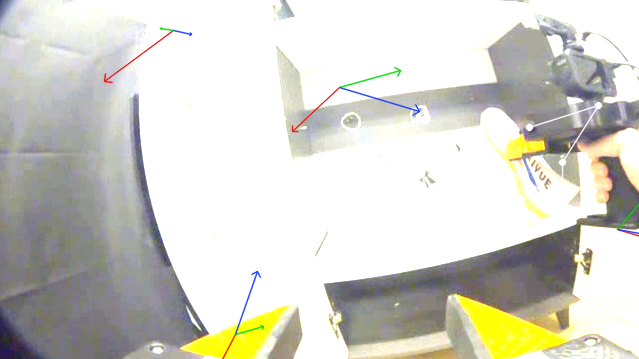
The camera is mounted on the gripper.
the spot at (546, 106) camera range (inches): 14.9
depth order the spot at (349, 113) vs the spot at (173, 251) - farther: spot at (349, 113)
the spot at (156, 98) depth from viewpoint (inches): 5.5
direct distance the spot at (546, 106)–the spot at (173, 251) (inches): 23.5
